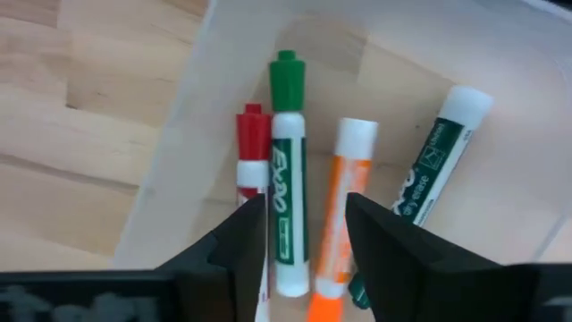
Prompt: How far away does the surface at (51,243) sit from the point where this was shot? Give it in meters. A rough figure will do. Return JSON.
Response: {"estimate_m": 0.19}

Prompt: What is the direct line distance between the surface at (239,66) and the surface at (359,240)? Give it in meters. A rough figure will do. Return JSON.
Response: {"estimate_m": 0.11}

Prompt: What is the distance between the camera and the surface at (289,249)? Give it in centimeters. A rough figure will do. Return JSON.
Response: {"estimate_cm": 15}

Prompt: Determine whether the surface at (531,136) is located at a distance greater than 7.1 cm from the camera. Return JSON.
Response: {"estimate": true}

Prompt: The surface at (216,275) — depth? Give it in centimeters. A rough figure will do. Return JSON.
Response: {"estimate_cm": 5}

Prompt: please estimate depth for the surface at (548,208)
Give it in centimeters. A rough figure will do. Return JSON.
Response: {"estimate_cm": 15}

